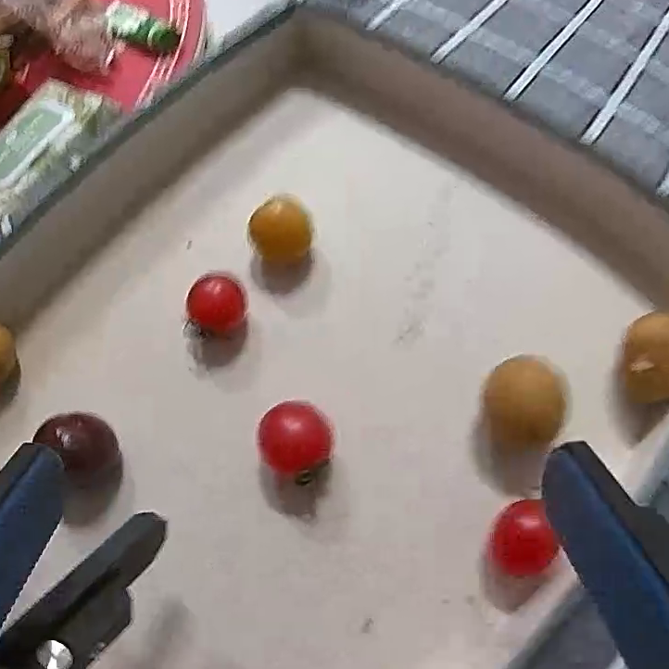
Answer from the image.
Operator: Putting the yellow tomato at (x=281, y=230) and the dark plum in a lunchbox without changing their sideways order in the image, on which side does the dark plum end up: left or right?
Robot: left
Operator: To wedge a folded napkin into the gap between the dark plum and the yellow tomato at (x=281, y=230), which side of the yellow tomato at (x=281, y=230) should it go against, from the camera's view: left or right?
Robot: left
Operator: If you convert top-origin pixel y to y-up coordinates using y' = height - y, which has the smaller y', the yellow tomato at (x=281, y=230) or the dark plum?
Robot: the dark plum
